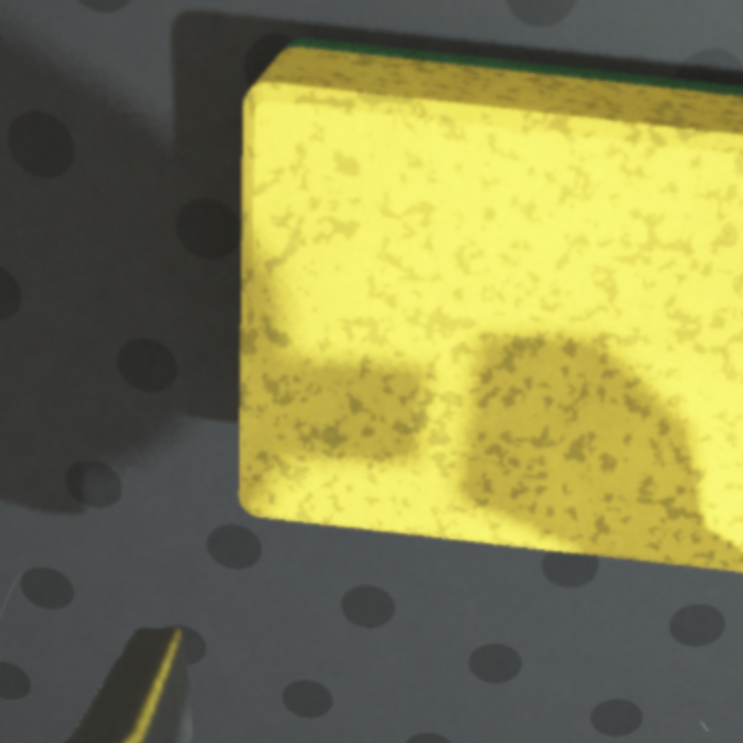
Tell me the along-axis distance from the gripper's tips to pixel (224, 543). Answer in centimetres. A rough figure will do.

6 cm

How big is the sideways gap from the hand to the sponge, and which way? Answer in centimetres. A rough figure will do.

Right by 2 cm

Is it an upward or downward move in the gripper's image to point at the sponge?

Up

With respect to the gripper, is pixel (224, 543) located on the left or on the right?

Left

